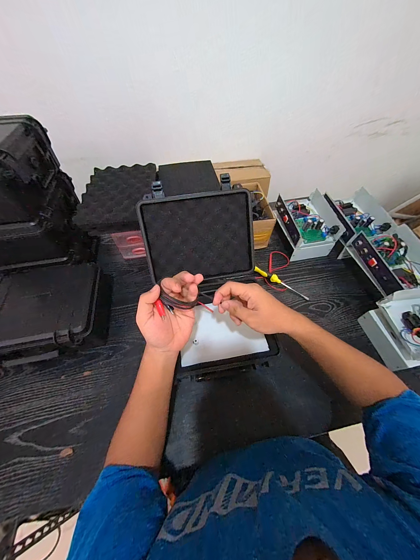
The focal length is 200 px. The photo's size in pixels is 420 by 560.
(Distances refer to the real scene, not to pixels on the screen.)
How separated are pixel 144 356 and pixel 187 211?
342mm

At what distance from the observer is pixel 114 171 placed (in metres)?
0.645

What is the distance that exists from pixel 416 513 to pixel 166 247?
0.577m

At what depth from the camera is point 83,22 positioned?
634mm

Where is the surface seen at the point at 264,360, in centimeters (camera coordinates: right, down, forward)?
(13.5, 20.0, 49.5)

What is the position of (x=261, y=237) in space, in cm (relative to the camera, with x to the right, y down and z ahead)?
(17.5, -14.4, 67.7)

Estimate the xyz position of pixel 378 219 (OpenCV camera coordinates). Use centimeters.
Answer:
(57.7, -20.7, 68.4)

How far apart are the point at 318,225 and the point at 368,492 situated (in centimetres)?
61.5

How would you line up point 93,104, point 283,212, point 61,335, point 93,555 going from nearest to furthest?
point 93,555 → point 61,335 → point 283,212 → point 93,104

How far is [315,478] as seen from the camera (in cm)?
27.0

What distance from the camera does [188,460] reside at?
413 mm

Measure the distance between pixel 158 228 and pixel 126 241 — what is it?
24.0cm

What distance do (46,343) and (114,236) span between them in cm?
35.5

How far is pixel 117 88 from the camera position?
2.632 feet

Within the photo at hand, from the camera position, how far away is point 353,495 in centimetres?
24.7

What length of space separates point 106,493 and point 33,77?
1.124m

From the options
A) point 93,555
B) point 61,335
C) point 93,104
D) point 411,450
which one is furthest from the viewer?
point 93,104

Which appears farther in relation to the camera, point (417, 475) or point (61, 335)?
point (61, 335)

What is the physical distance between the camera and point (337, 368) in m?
0.354

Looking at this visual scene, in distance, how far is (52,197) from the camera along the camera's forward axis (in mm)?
518

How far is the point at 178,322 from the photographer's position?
0.339 m

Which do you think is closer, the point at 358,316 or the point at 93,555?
the point at 93,555

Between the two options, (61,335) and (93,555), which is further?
(61,335)
